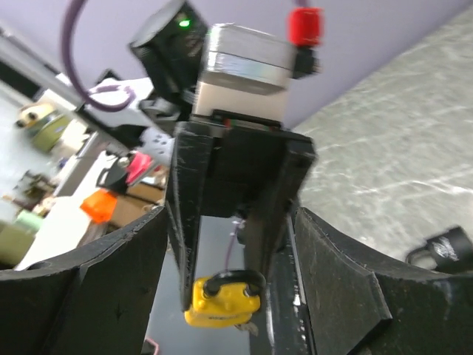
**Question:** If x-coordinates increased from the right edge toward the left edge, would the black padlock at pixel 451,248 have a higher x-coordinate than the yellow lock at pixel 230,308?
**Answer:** no

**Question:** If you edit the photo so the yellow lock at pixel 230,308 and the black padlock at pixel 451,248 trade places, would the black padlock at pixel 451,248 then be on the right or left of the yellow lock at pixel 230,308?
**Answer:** left

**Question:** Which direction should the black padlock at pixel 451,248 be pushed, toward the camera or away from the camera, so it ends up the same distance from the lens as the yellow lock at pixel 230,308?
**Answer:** toward the camera

